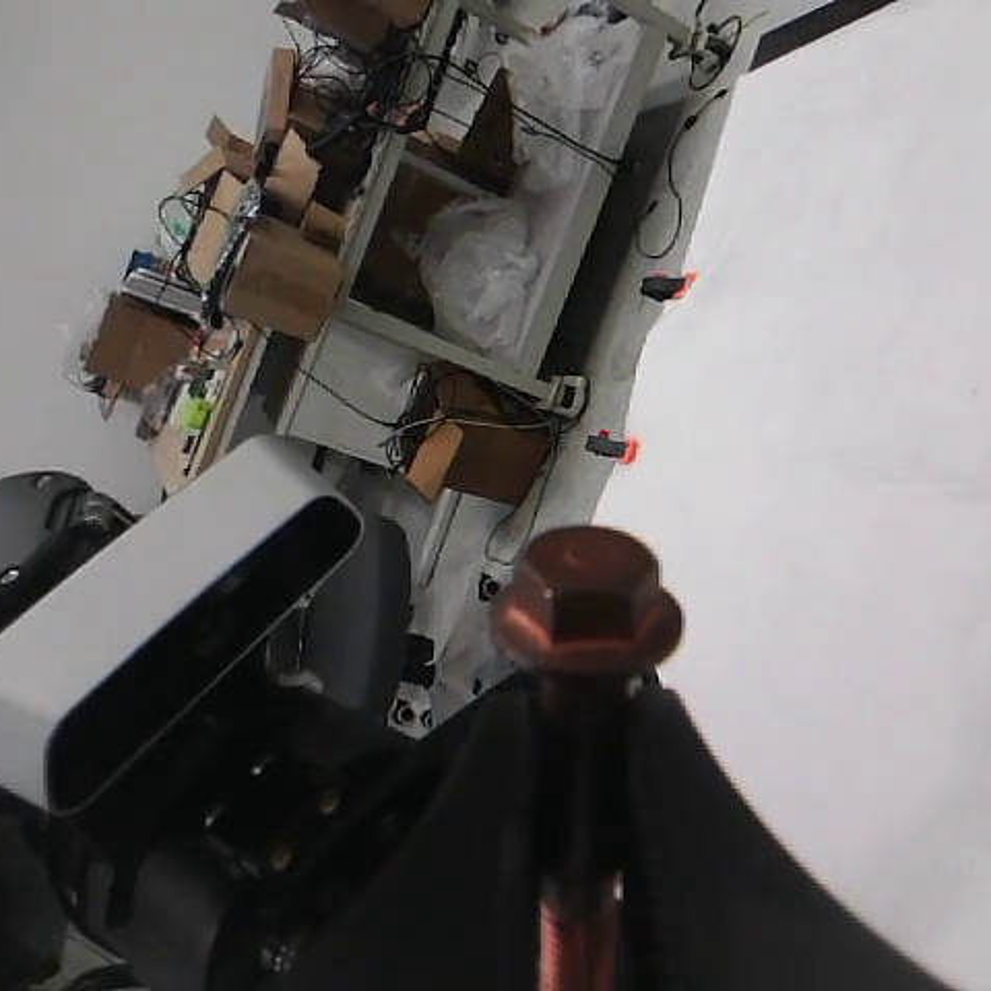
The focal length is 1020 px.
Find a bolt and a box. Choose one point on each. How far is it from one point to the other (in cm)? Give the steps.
Bolt: pixel (585, 614), depth ≈ 9.8 cm
Box: pixel (139, 341), depth ≈ 341.1 cm
Offset in the image plane ≈ 148.6 cm
Depth offset = 341.1 − 9.8 = 331.3 cm
Straight-line distance = √(offset in the image plane² + depth offset²) = √(148.6² + 331.3²) = 363.1 cm
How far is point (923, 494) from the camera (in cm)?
45.8
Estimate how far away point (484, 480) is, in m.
2.66
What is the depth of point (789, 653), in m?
0.50
